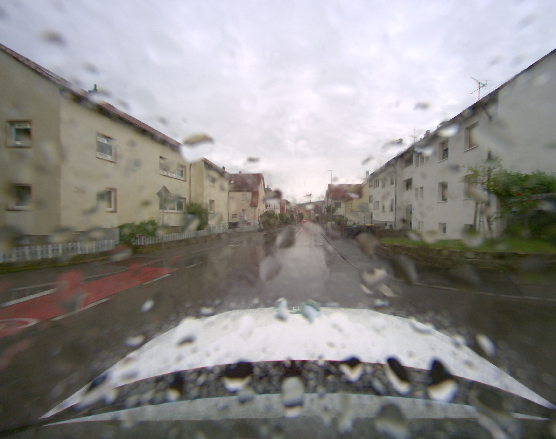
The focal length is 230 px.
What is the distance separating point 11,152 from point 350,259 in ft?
51.4

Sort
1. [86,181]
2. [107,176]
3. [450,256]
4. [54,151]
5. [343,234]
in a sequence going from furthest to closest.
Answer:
[343,234] > [107,176] > [86,181] > [54,151] > [450,256]

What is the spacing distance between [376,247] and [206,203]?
59.1 feet

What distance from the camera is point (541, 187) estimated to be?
888 centimetres

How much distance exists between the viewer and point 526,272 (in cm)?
497

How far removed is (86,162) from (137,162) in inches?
145

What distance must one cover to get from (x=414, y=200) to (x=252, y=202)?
29.2 meters

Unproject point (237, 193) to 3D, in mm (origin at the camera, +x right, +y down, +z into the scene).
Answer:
(-7137, -4697, 43465)

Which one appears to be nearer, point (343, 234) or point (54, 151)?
point (54, 151)

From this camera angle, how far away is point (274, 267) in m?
7.49

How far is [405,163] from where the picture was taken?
20.8 m

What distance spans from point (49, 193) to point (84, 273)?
7.25 meters

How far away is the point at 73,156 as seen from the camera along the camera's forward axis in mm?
11831

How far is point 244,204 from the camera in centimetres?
4335

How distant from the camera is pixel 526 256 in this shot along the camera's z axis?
514 centimetres

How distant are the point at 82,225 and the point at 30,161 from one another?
338 centimetres

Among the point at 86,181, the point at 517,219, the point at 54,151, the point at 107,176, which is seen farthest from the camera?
the point at 107,176

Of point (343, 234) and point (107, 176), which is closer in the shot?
point (107, 176)

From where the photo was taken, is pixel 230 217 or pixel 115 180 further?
pixel 230 217

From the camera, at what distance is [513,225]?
30.6 feet

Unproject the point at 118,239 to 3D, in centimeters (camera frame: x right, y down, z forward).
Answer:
(-607, 76, 950)

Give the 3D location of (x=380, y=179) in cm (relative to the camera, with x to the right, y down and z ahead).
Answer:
(1208, -459, 2641)

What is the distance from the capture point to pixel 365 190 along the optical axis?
3933 cm
